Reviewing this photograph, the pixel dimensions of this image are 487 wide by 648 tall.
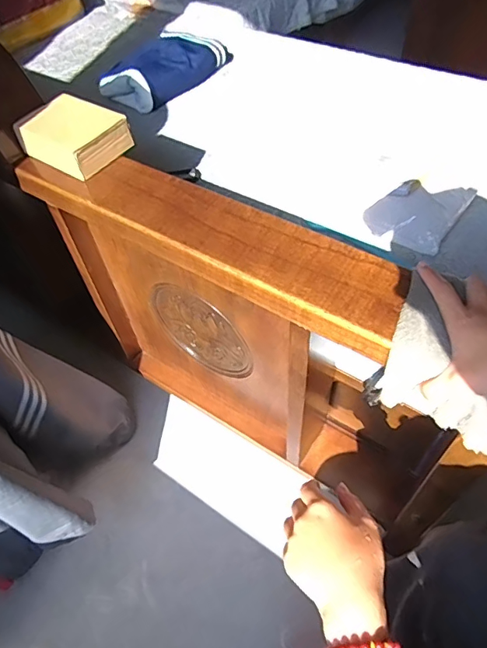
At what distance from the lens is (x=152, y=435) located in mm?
1001

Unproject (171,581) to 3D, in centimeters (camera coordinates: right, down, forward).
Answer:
(-12.7, 45.6, 83.2)

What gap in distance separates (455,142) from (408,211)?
1.702 feet

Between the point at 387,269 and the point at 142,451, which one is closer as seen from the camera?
the point at 387,269

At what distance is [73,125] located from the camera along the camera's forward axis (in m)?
0.598

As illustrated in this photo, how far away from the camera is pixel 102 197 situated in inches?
22.85

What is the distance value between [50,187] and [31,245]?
355 mm

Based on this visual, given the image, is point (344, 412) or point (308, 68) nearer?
point (344, 412)

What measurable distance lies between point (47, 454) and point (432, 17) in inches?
52.40

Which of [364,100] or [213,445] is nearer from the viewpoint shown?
[213,445]

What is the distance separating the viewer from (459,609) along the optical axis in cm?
40.0

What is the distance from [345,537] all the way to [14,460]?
0.539 m

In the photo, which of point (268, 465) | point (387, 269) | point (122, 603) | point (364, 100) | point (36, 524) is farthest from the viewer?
point (364, 100)

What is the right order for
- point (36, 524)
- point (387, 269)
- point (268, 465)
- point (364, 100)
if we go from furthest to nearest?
point (364, 100) → point (268, 465) → point (36, 524) → point (387, 269)

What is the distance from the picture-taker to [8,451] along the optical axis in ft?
2.287

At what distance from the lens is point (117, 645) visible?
0.778m

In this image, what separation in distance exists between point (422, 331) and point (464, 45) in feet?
3.621

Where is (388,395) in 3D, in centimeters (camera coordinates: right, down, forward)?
(13.6, 6.7, 44.1)

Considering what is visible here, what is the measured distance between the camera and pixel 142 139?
927 mm

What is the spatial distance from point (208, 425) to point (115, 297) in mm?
344

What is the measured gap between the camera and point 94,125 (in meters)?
0.599

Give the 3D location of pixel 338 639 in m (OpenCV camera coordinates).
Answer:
(0.068, 0.226, 0.337)

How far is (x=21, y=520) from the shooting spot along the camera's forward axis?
647 mm
